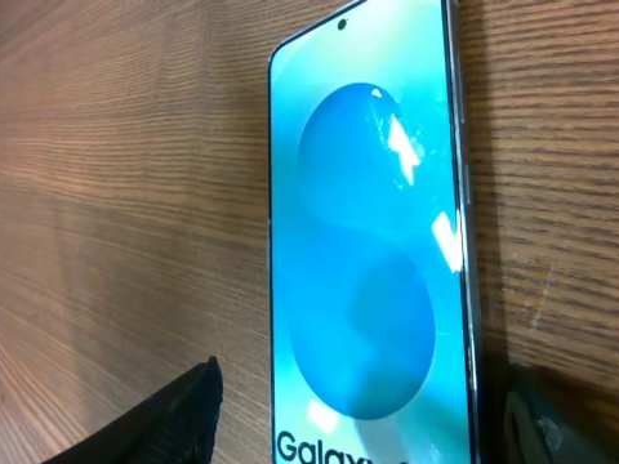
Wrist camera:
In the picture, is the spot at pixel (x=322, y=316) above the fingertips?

yes

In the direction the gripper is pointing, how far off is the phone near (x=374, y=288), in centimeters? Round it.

2 centimeters

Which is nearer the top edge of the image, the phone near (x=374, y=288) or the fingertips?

the phone near (x=374, y=288)

